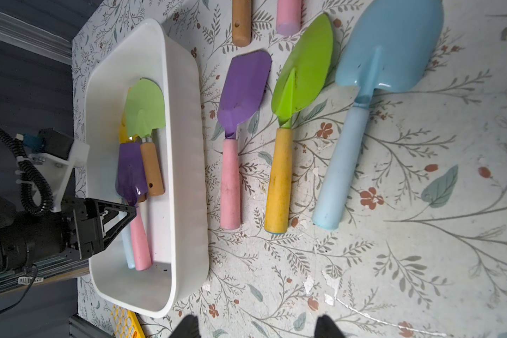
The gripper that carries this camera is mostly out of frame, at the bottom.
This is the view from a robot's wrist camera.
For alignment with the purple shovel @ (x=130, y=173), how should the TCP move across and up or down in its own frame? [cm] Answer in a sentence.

Shift 21 cm left and 6 cm down.

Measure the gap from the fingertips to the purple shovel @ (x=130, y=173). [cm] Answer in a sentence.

The gap is 37 cm.

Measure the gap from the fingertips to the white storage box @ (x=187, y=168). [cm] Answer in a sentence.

The gap is 23 cm.

